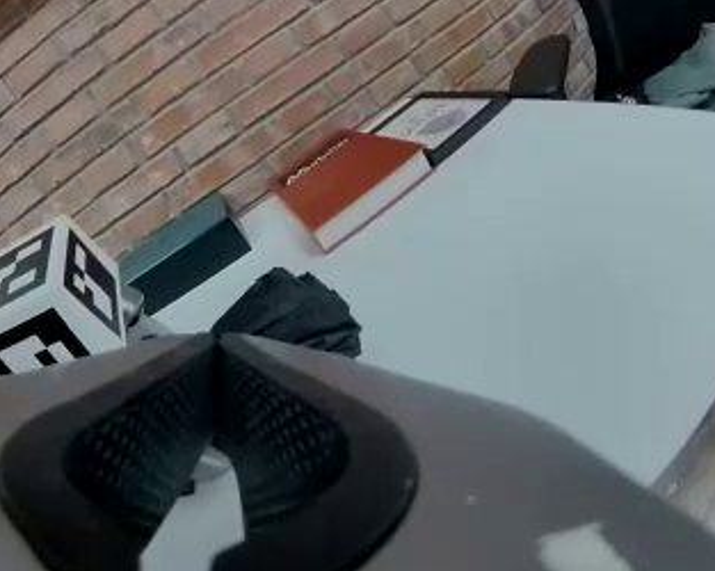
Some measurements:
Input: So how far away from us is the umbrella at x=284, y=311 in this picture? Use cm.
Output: Close to 26.1 cm.
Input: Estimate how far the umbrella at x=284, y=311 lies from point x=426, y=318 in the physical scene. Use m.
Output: Roughly 0.111 m in a straight line.
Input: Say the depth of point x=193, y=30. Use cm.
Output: About 42.0 cm.
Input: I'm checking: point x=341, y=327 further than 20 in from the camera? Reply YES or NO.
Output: NO
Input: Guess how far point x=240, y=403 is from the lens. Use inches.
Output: Estimated at 4.1 in.
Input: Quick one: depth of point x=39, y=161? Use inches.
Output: Point x=39, y=161 sits about 15.9 in away.
